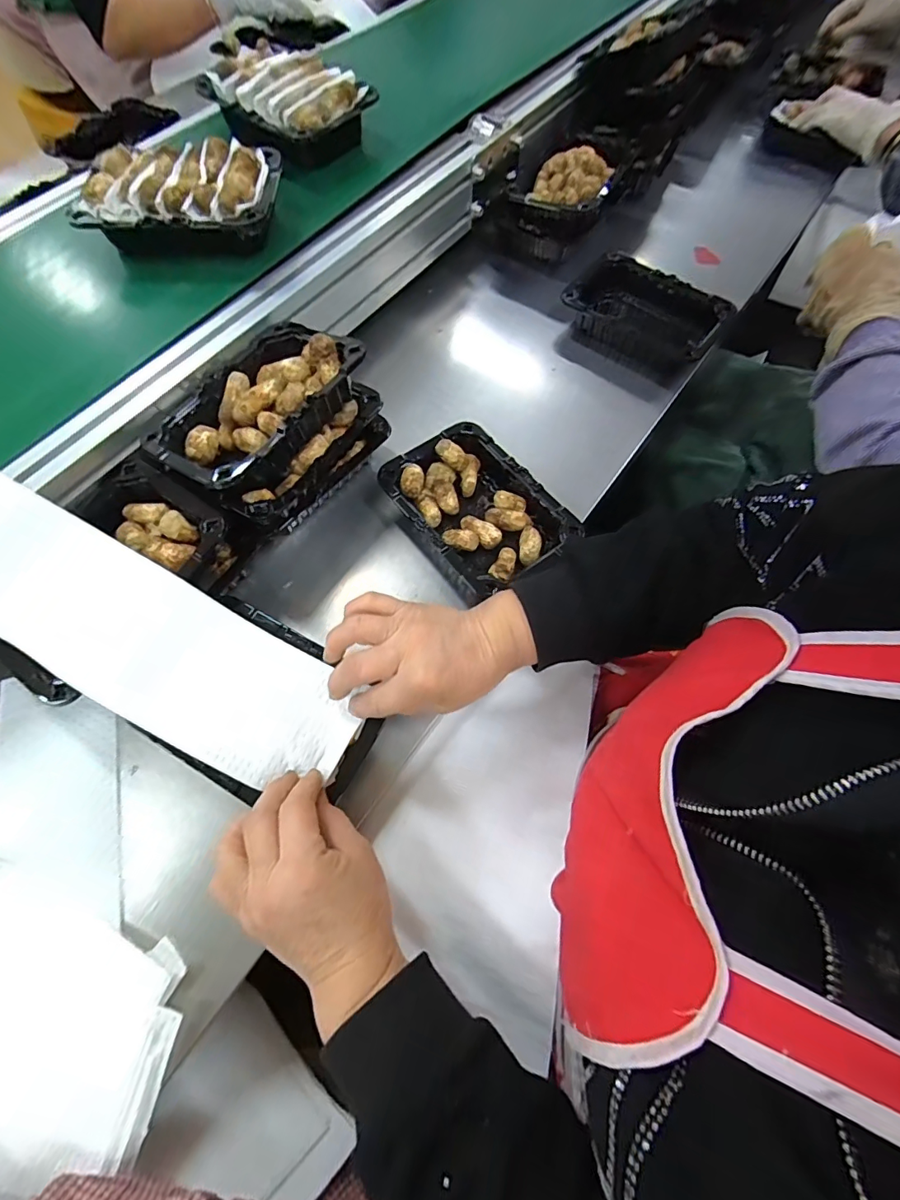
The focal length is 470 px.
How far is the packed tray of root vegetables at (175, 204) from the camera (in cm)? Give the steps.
Edges: (69, 211), (275, 205)
Real span ≈ 20.1 cm
Span in pixels = √((275 - 69)² + (211 - 205)²) = 206 px
Depth = focal length × real span / span in pixels = 470 × 20.1 / 206 = 45.9 cm
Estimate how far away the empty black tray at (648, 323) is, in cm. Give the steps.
Edges: (569, 283), (712, 346)
Real span ≈ 19.9 cm
Span in pixels = √((712 - 569)² + (346 - 283)²) = 156 px
Depth = focal length × real span / span in pixels = 470 × 19.9 / 156 = 60.0 cm
